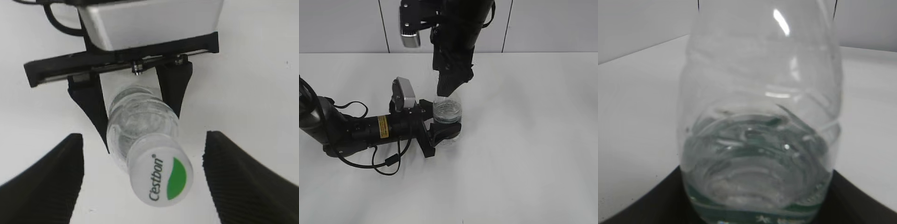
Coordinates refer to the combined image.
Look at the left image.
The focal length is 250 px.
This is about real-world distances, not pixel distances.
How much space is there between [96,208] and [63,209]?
9.00 inches

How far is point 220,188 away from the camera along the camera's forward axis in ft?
0.341

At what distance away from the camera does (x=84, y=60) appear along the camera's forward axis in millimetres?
185

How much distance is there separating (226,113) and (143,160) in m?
0.214

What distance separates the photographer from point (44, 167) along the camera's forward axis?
8.8 cm

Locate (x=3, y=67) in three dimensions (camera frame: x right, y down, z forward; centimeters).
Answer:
(-15.8, -4.9, 26.8)

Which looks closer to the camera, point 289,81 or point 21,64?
point 21,64

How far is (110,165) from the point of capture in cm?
30.2

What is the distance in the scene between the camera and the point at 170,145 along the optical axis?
12.5 centimetres

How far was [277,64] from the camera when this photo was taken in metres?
0.304

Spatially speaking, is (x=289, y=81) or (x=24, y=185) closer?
(x=24, y=185)

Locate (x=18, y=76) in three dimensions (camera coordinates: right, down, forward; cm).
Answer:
(-14.3, -3.9, 27.2)

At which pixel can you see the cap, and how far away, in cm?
(163, 176), 12.2 cm

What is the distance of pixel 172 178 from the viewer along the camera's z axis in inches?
4.85

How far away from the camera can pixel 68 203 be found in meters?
0.101

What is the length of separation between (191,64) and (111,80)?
0.359 feet

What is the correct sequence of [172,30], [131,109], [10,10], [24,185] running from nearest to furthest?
[24,185] < [172,30] < [131,109] < [10,10]

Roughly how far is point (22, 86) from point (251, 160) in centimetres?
25.8
